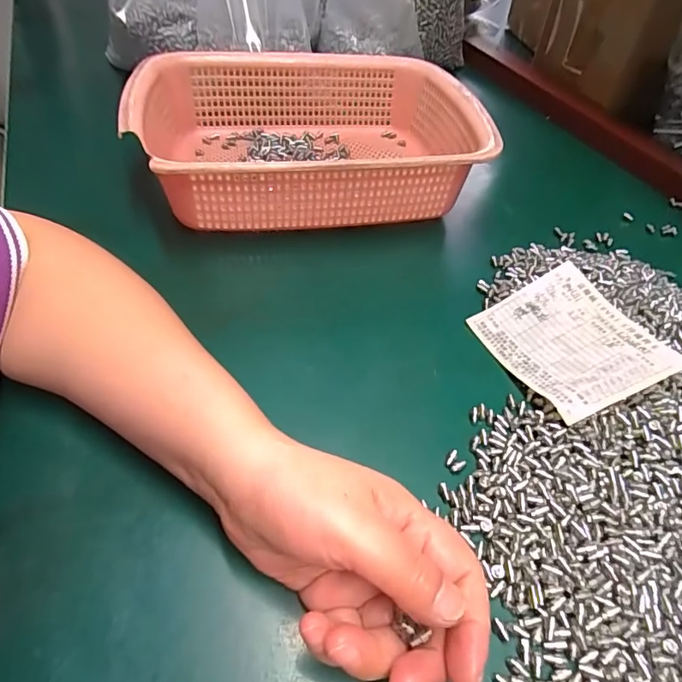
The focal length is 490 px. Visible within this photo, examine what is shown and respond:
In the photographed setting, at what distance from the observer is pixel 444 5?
0.616 meters

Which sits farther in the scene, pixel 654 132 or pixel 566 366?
pixel 654 132

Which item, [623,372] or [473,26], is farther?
[473,26]

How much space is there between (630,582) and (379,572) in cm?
13.6

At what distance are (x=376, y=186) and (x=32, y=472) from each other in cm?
29.8

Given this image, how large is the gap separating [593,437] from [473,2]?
0.723 meters

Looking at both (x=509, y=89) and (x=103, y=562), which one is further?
(x=509, y=89)

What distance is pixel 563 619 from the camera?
222 millimetres

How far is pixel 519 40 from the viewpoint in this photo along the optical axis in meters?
0.804

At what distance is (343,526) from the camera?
7.14 inches

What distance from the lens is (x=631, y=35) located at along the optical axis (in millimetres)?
528

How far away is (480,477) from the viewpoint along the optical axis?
269 millimetres

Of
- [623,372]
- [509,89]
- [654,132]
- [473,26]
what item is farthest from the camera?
[473,26]

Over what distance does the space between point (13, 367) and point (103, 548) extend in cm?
11.8

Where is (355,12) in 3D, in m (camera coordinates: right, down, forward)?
(0.018, -0.385, 0.575)

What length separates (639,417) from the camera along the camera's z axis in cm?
29.2

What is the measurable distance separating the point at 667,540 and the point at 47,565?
12.05 inches

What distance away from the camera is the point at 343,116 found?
0.538m

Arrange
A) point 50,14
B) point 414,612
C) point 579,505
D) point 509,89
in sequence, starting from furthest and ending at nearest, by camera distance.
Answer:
point 50,14
point 509,89
point 579,505
point 414,612

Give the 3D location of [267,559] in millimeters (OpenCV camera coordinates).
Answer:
(-32, 97, 215)

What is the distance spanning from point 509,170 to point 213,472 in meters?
0.583

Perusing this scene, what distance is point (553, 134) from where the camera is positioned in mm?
608

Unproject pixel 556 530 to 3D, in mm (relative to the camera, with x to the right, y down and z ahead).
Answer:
(111, 98, 247)
